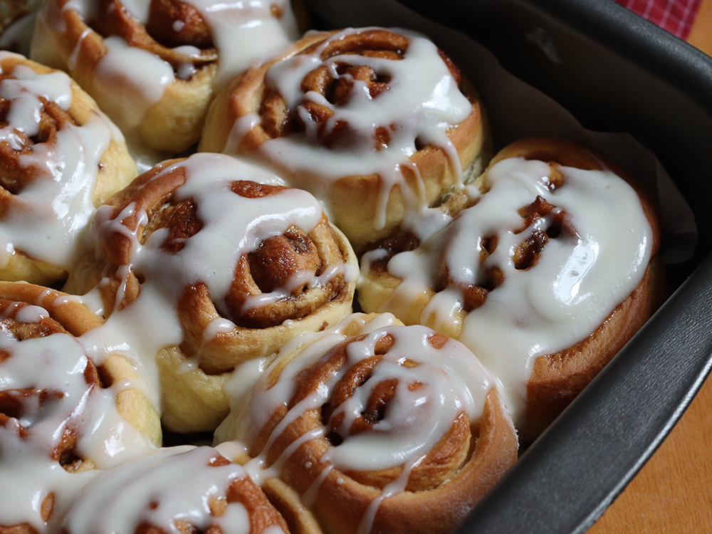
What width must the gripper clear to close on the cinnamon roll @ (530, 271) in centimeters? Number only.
8.5

